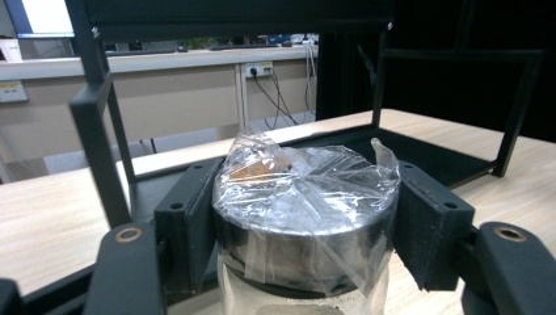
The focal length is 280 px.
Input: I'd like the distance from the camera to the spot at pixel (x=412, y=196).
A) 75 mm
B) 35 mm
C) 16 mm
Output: A)
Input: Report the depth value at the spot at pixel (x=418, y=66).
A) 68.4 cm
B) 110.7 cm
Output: B)
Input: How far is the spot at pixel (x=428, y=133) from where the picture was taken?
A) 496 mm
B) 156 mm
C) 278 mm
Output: A)
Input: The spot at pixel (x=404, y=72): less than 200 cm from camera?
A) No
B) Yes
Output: B)
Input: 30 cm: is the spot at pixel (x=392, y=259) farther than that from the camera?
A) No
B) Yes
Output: A)
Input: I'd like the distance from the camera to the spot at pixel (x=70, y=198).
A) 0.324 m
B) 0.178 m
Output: A)
